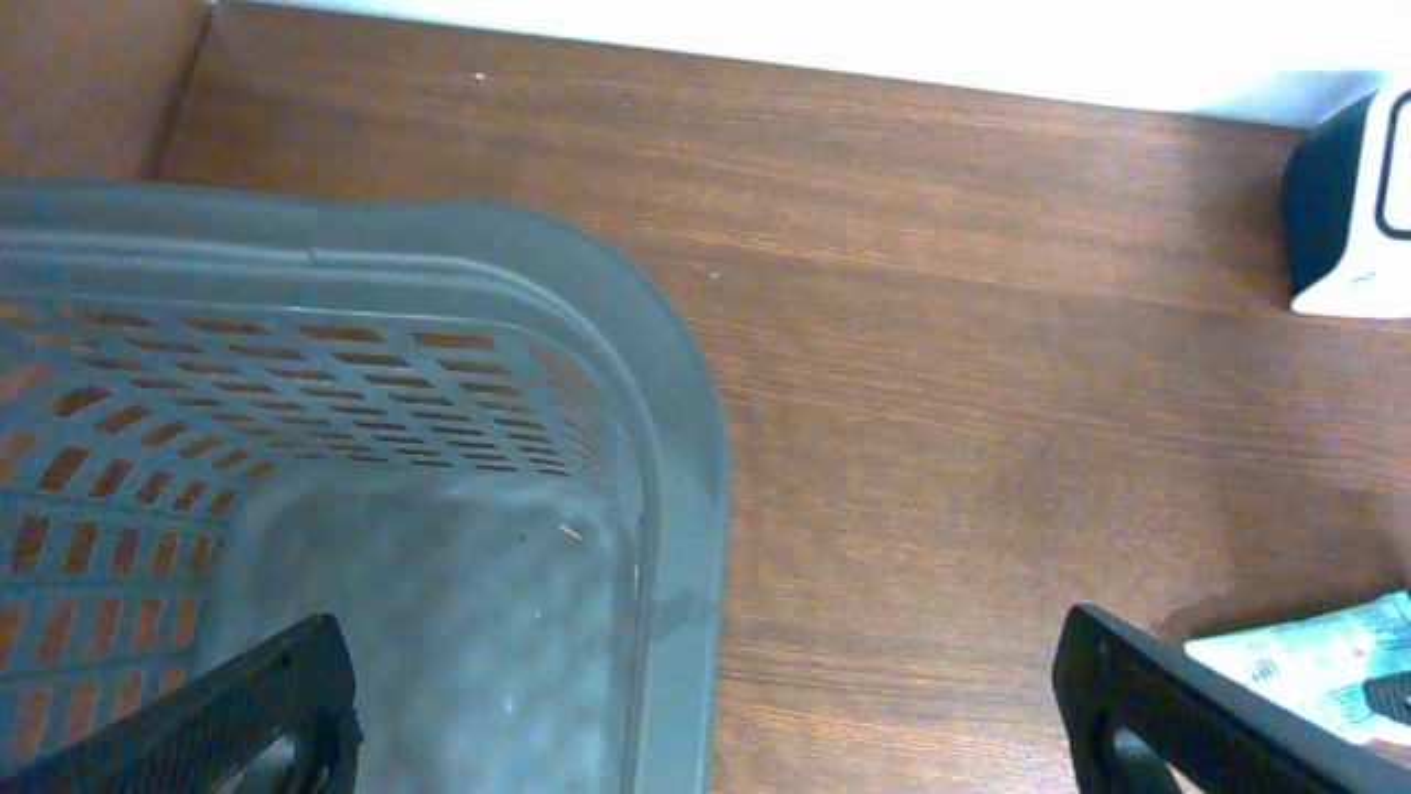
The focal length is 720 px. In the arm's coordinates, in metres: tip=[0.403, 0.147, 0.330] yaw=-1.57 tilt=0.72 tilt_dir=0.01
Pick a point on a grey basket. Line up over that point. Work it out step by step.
Grey basket: at (360, 409)
Going straight down, the gripper lands at: (704, 630)
Error right in the image ≈ -0.149 m
Error up in the image ≈ 0.083 m
Image right, in the arm's axes = (cos(yaw), sin(yaw)) = (cos(-1.57), sin(-1.57)) = (0.001, -1.000)
Image up, in the arm's axes = (-sin(yaw), cos(yaw)) = (1.000, 0.001)
Move = error right × image right + error up × image up = -0.149 × (0.001, -1.000) + 0.083 × (1.000, 0.001) = (0.083, 0.149) m
Goal = tip + move = (0.403, 0.147) + (0.083, 0.149) = (0.486, 0.296) m
Length of the move = √(0.083² + 0.149²) = 0.171 m
Lined up already (within 0.02 m)? 0.171 ≥ 0.02, so no
